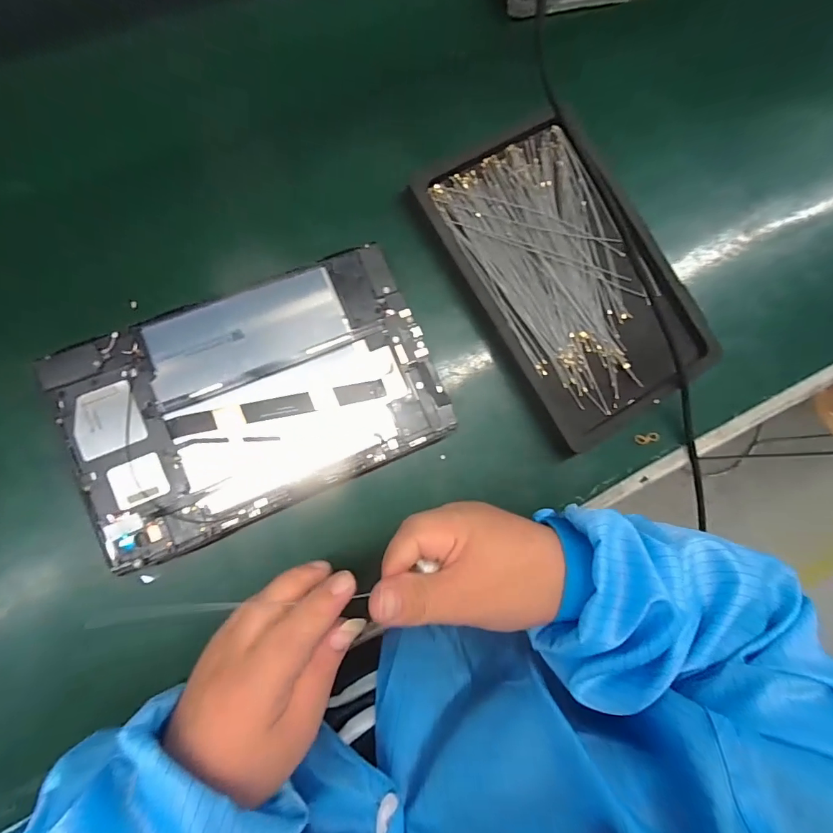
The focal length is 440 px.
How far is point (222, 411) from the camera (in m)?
0.29
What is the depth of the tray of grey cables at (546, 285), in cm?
34.5
